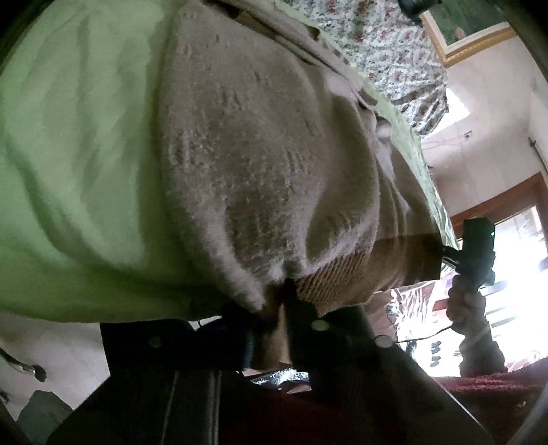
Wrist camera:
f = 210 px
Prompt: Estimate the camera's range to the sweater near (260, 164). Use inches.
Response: 4.2 inches.

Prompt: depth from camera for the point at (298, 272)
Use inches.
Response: 4.4 inches.

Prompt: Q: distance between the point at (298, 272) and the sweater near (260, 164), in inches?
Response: 2.4 inches.

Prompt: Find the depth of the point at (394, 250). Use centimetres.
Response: 18.7 centimetres.

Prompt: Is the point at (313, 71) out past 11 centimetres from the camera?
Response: Yes.

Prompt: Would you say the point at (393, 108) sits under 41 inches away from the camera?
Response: Yes.

